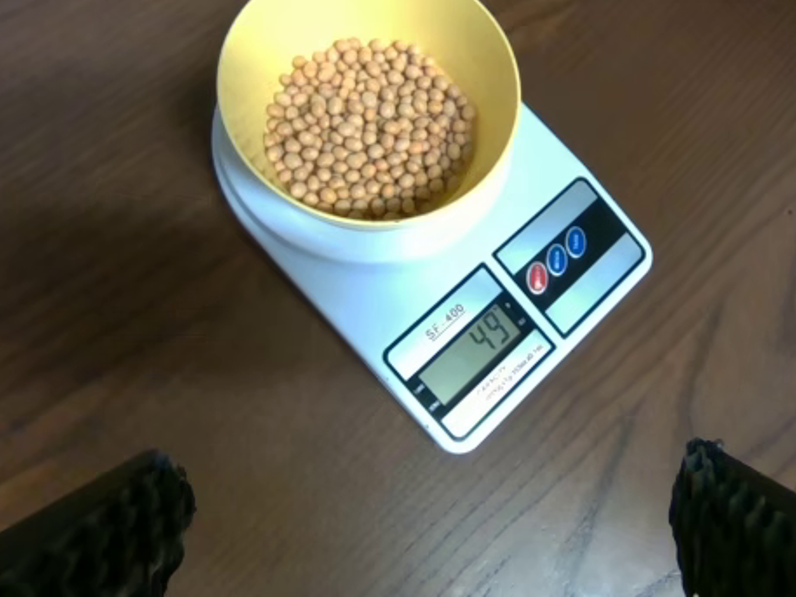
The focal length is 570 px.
> Give the sideways, vertical and forward/back distances from the fingertips to the pale-yellow bowl at (486, 58). (in inches) Just the number. Count right and down and forward as positive.
(+0.9, -2.1, +7.6)
> In this image, how far are the gripper's fingertips from the white scale at (572, 326)? (in inches) Just the number.
7.8
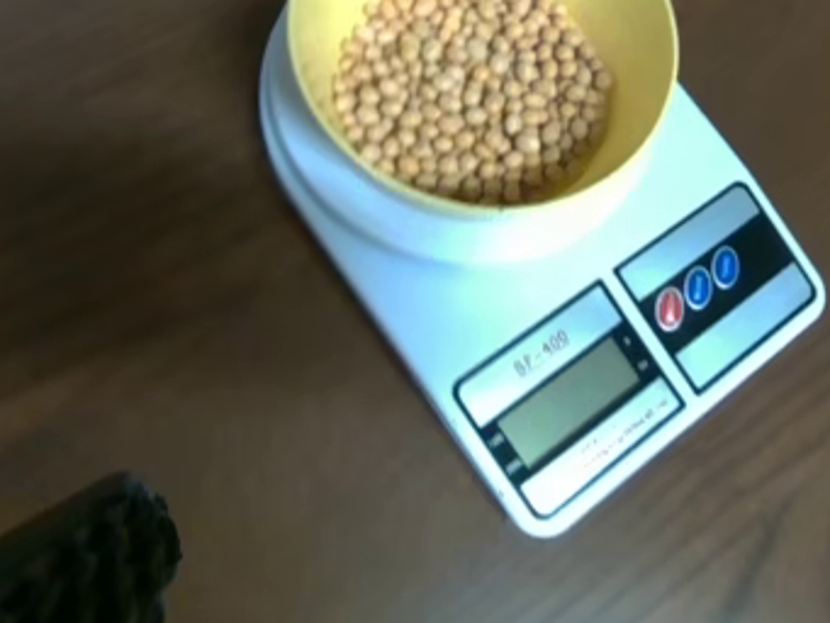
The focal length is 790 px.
> Give the sideways, vertical and forward/back distances from the fingertips to the bowl at (638, 27). (in inches) Just the number. Use signs: + is right and down and forward.
(+1.6, -0.8, +7.8)
> In this image, how far are the gripper's fingertips from the display at (561, 400)? (in inches) Just the number.
7.1
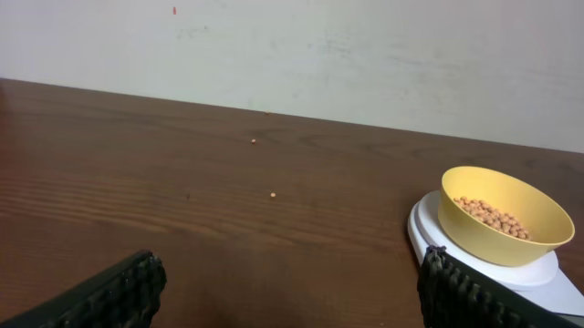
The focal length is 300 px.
> In this image, how far are the gripper's fingertips from the scale at (427, 226)? (in inches) Just the number.
10.6
